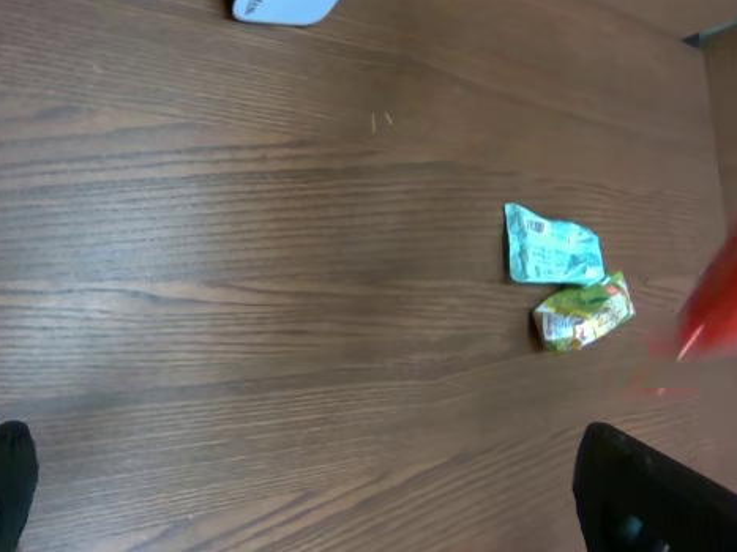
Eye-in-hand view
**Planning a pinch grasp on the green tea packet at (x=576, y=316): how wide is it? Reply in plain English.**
It measures about 5.6 centimetres.

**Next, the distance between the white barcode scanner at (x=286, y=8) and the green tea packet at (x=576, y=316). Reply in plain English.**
Approximately 41.1 centimetres.

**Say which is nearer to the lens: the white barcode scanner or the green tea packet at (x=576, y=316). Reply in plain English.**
The white barcode scanner is in front.

